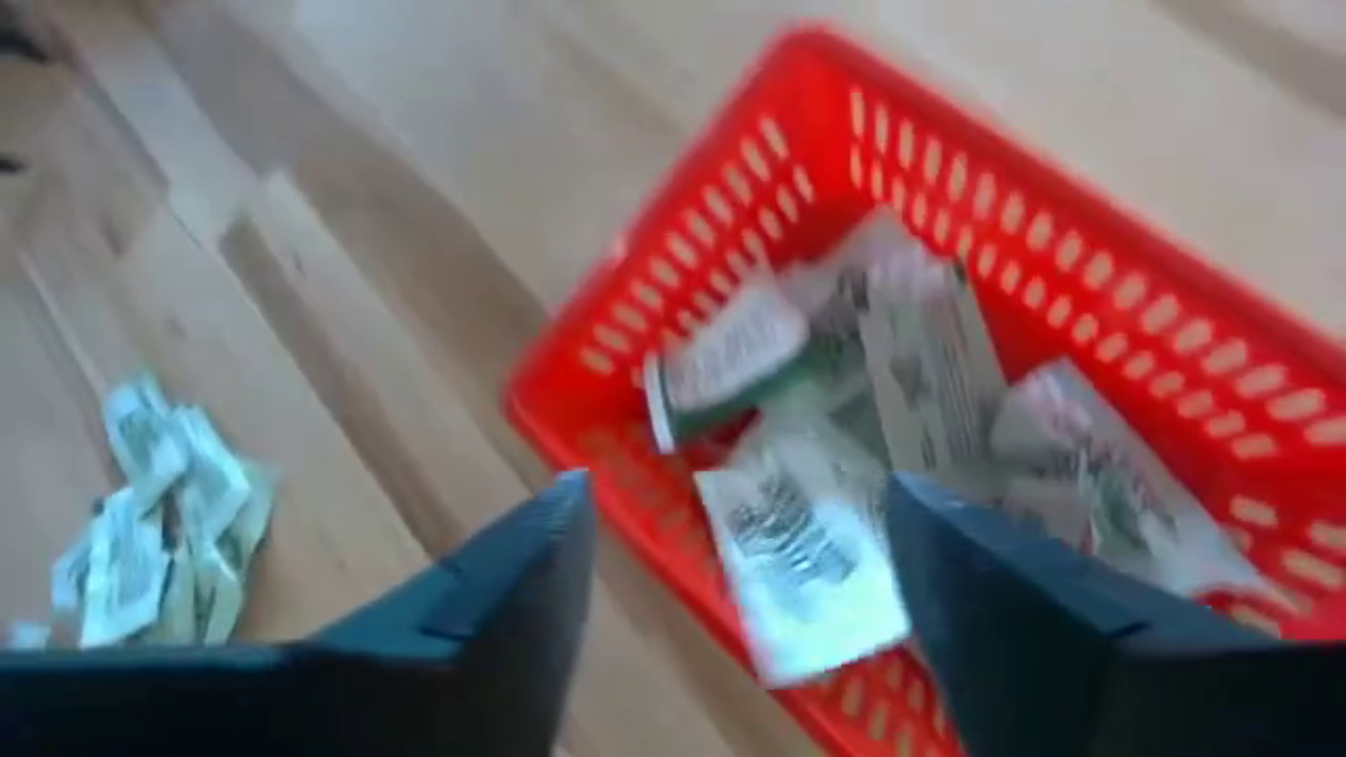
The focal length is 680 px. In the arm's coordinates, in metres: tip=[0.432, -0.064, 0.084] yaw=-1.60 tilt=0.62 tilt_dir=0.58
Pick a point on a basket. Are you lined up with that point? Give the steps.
Basket: at (833, 139)
Where the gripper would land if it went straight down: (826, 490)
Offset right in the picture ~ 0.005 m
Offset up in the picture ~ 0.090 m
Picture right, in the arm's axes = (cos(yaw), sin(yaw)) = (cos(-1.60), sin(-1.60)) = (-0.029, -1.000)
Picture up, in the arm's axes = (-sin(yaw), cos(yaw)) = (1.000, -0.029)
Move = offset right * picture right + offset up * picture up = 0.005 * (-0.029, -1.000) + 0.090 * (1.000, -0.029) = (0.090, -0.008) m
Target = tip + move = (0.432, -0.064) + (0.090, -0.008) = (0.522, -0.072) m
Distance to move = sqrt(0.090**2 + (-0.008)**2) = 0.090 m
Lined up (within 0.02 m)? 0.090 >= 0.02, so no
